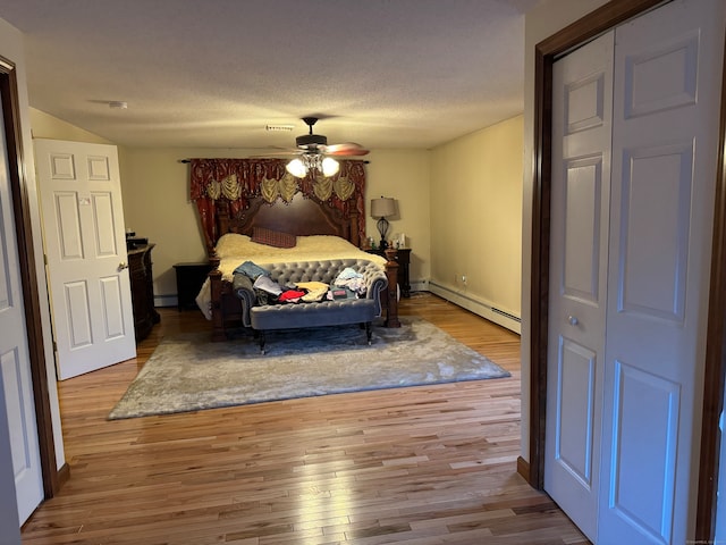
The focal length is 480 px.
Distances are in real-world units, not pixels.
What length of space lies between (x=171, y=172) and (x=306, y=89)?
3793mm

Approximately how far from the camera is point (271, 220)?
22.2 ft

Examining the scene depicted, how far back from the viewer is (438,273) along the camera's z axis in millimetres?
7211

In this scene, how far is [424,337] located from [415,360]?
74 centimetres

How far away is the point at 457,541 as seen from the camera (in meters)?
1.99

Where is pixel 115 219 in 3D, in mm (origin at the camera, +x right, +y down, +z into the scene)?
(-2241, -477, 4344)

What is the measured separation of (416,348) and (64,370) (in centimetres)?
305

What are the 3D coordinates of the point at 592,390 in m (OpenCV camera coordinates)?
(0.92, 0.47, 1.93)

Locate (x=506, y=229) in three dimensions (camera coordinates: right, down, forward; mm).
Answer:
(1538, -456, 5148)

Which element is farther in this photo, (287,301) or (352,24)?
(287,301)

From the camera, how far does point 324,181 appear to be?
22.7ft

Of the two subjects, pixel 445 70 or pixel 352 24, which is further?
pixel 445 70

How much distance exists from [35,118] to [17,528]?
3.91 m

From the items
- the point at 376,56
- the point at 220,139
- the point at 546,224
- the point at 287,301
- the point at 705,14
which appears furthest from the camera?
the point at 220,139

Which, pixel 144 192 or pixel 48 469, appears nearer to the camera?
pixel 48 469

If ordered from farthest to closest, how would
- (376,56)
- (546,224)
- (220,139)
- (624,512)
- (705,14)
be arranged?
(220,139) > (376,56) > (546,224) > (624,512) > (705,14)

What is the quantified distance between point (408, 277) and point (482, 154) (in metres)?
2.35

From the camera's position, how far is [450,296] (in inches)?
265

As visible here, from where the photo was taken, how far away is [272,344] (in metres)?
4.81

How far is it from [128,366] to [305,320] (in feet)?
5.31

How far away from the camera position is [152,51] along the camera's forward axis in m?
2.62

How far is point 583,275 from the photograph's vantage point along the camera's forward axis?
76.6 inches

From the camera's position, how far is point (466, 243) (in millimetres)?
6191
